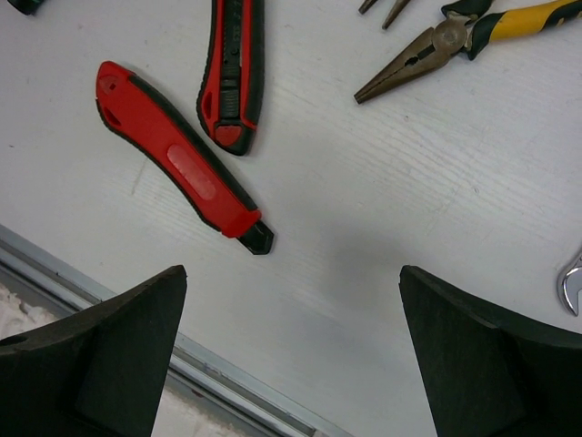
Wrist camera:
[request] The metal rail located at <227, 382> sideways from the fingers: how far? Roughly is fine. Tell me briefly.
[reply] About 5 cm left, I think.
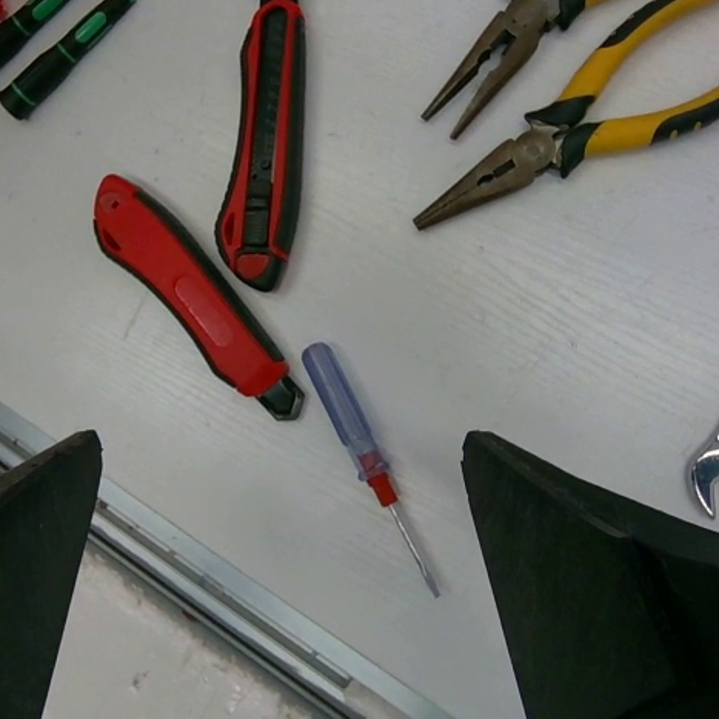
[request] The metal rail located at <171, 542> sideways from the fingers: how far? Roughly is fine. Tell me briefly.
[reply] About 6 cm left, I think.
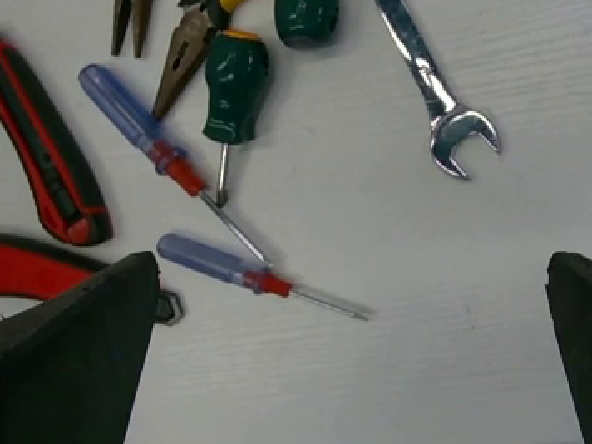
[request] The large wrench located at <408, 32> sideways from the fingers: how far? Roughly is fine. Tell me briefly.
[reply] About 3 cm right, I think.
